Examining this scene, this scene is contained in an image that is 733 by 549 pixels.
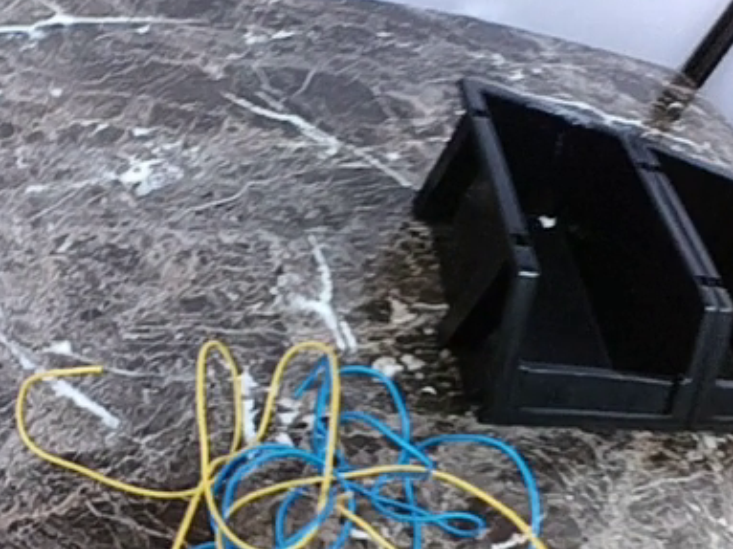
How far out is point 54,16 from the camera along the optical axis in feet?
1.278

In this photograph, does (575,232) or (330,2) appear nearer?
(575,232)

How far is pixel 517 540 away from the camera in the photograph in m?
0.261

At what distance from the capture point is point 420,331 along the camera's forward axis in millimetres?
321

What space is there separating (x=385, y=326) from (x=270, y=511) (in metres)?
0.113

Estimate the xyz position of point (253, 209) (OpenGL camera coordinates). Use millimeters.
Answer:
(-59, 34, -337)

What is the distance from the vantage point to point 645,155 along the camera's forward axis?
14.41 inches

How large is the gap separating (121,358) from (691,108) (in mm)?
700

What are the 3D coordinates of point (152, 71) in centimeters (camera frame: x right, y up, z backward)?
(-13.5, 12.6, -38.4)

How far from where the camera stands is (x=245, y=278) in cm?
30.6

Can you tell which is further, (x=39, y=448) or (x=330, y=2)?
(x=330, y=2)

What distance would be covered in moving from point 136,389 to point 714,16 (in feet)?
2.806

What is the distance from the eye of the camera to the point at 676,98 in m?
0.694

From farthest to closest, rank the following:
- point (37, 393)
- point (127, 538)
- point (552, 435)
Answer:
point (552, 435)
point (37, 393)
point (127, 538)

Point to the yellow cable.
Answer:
(240, 463)

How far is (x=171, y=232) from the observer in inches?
12.14

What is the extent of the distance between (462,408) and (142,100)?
0.249 m

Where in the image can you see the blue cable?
[393, 492]

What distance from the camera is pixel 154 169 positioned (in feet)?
1.085
